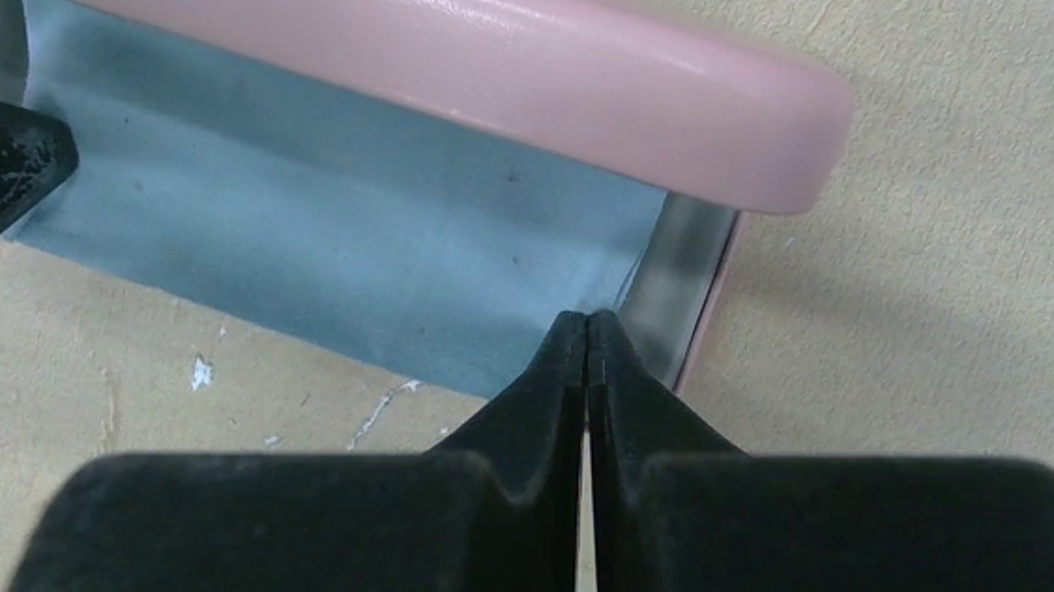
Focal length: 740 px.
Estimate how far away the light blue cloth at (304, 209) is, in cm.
16.1
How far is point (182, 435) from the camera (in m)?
0.178
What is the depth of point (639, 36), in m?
0.072
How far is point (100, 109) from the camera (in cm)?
15.6
